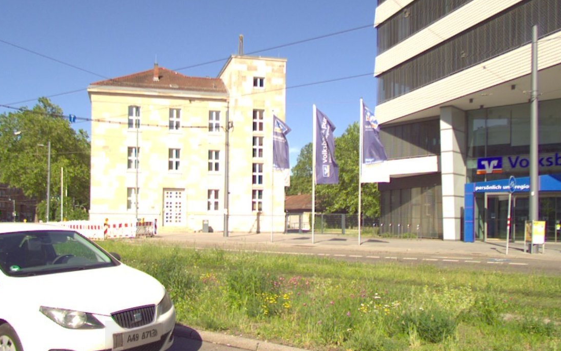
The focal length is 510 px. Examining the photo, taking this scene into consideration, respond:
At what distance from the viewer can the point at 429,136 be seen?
121 feet

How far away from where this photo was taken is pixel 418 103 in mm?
35039

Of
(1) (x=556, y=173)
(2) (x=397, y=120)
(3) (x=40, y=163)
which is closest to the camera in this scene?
(1) (x=556, y=173)

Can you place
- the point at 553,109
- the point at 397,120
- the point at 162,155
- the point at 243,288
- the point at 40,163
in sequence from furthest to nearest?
the point at 40,163, the point at 162,155, the point at 397,120, the point at 553,109, the point at 243,288

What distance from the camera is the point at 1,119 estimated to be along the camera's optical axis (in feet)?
220

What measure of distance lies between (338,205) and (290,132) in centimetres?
4309

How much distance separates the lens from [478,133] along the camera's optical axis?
114 feet

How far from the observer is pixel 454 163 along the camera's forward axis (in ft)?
110

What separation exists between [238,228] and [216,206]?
390cm

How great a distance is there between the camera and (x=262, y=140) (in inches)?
1842

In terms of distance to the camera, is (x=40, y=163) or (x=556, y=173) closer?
(x=556, y=173)

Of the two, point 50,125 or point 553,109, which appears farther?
point 50,125

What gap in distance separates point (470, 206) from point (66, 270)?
3038cm

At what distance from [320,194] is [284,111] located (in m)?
24.7

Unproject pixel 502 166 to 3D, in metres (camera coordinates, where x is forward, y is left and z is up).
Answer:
(33.37, -13.48, 0.45)

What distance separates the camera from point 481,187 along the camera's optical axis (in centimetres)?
3169

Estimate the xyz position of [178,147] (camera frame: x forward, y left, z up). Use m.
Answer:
(45.69, 9.18, 2.44)

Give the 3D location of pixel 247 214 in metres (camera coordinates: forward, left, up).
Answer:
(45.46, 3.01, -3.34)

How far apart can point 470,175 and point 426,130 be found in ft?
14.5

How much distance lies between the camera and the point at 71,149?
238 ft

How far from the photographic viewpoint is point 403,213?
40634 millimetres

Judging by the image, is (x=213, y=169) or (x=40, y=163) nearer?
(x=213, y=169)

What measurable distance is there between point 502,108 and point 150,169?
2762 cm
